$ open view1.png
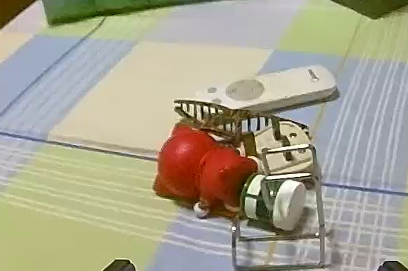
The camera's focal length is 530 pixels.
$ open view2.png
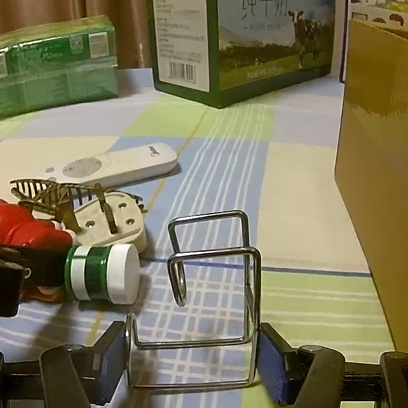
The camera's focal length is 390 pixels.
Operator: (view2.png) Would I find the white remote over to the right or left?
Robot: left
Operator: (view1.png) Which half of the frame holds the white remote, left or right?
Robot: right
